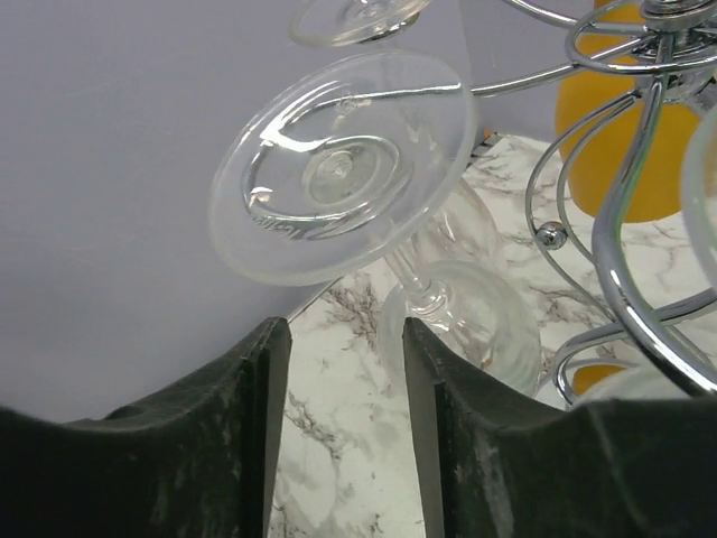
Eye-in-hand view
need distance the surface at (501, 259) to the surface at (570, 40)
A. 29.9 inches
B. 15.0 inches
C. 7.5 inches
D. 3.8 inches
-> B
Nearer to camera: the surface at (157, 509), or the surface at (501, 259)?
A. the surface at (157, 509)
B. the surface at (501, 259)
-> A
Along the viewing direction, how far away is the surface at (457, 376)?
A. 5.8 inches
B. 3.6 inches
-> B
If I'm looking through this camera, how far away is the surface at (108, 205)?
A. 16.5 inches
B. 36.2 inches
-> A
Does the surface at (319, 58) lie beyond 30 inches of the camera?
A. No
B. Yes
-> A
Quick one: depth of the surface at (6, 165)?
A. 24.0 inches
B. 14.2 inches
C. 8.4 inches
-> B
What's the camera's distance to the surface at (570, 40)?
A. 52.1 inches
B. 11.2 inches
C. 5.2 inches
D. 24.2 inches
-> C
